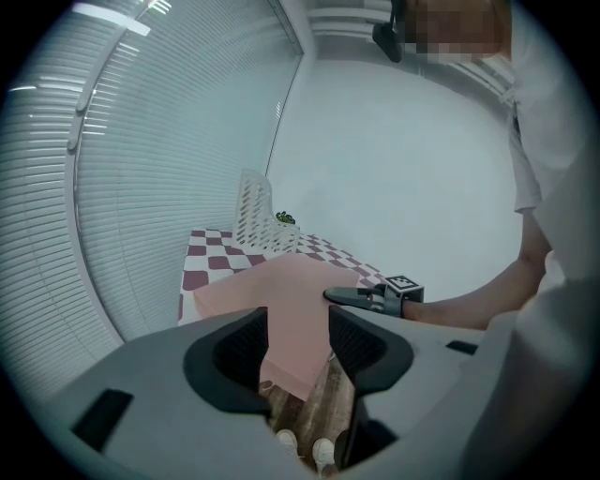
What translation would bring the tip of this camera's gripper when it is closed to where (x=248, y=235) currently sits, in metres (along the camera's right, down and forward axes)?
(-0.212, -0.065, 0.432)

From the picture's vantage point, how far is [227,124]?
1.880 ft

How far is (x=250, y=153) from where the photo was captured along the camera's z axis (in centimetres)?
83.1

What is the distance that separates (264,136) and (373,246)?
1113 mm

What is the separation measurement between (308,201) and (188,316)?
39.37 inches

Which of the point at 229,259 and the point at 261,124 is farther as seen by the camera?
the point at 261,124

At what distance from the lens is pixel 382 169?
32.67 inches

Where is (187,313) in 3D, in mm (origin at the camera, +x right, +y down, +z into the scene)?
(-226, 151, 221)

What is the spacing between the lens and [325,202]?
1.015m

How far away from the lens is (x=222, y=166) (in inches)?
26.41

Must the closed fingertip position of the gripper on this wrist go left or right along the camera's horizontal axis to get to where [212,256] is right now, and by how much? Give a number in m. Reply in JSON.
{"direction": "left", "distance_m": 0.316}

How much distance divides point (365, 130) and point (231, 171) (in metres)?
0.950

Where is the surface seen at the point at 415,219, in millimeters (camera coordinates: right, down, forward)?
(775, -128, 794)

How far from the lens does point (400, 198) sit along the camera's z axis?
0.813 metres

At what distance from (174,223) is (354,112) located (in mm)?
1353

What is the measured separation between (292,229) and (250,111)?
0.805 meters

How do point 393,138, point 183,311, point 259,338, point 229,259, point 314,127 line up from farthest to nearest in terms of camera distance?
point 314,127 → point 393,138 → point 229,259 → point 183,311 → point 259,338

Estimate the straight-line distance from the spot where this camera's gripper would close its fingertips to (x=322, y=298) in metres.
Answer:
0.152

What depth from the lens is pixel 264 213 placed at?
0.514 meters

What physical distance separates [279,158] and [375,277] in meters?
1.104

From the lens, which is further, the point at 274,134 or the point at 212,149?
the point at 274,134

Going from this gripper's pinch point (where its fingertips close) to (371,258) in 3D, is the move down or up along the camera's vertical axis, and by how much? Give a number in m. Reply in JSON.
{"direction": "down", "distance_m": 0.086}

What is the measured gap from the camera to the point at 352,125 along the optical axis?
2.751 ft

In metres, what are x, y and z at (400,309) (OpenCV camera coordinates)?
(0.165, 0.117, 0.190)

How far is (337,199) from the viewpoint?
3.209 feet

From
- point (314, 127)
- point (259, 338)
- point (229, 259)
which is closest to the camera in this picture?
point (259, 338)

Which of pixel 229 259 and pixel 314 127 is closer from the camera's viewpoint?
pixel 229 259
